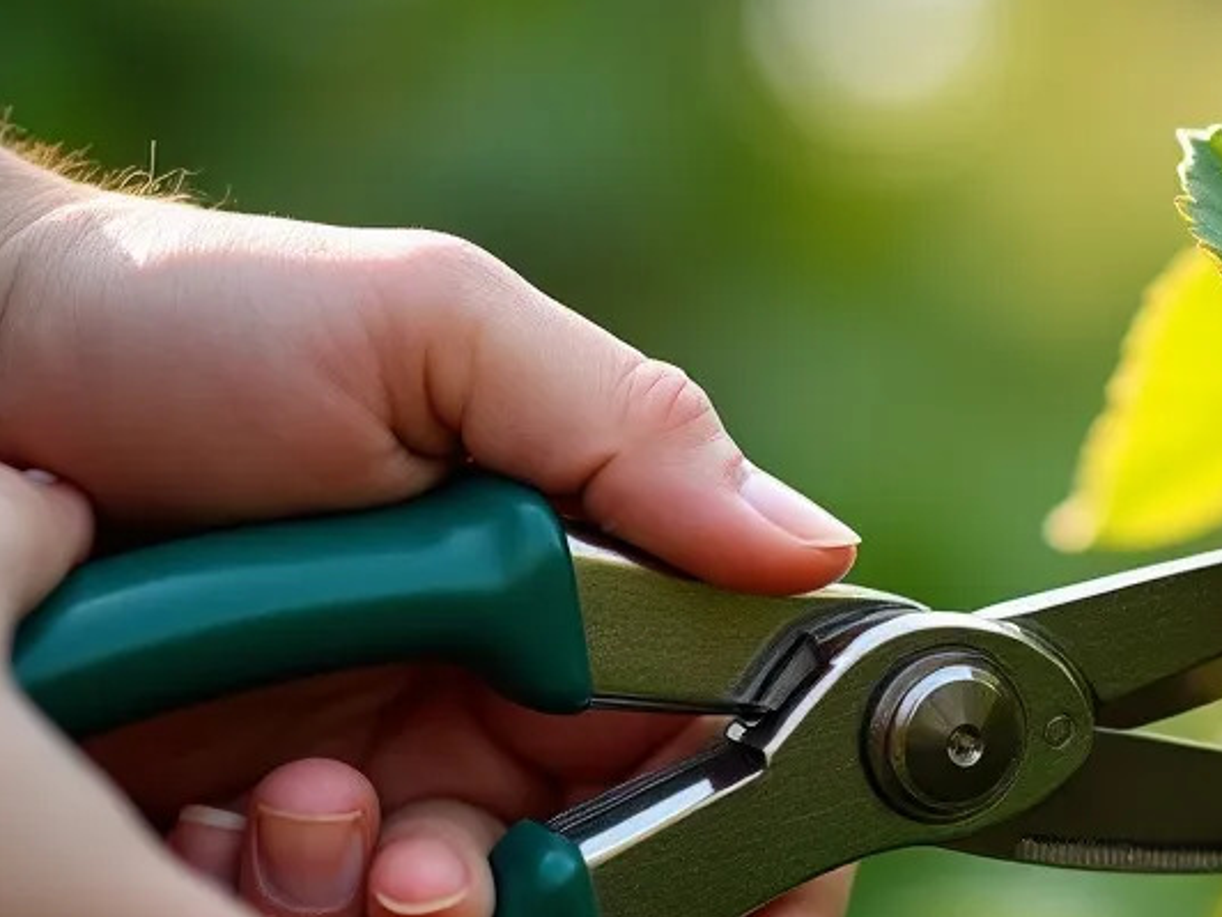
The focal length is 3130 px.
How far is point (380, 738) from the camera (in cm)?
47.2
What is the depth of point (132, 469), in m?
0.431
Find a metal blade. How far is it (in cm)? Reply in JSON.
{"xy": [1172, 805], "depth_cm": 44.2}
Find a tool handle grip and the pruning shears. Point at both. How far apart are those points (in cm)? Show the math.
Tool handle grip: at (315, 607), depth ≈ 39.7 cm
Pruning shears: at (789, 709), depth ≈ 42.7 cm
Gap across the image ≈ 5.9 cm
Depth gap = 42.7 - 39.7 = 3.0 cm
Straight-line distance = sqrt(gap across the image^2 + depth gap^2) = sqrt(5.9^2 + 3.0^2) = 6.6 cm
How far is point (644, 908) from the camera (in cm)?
41.8
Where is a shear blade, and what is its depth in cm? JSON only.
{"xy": [1220, 617], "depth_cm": 43.8}
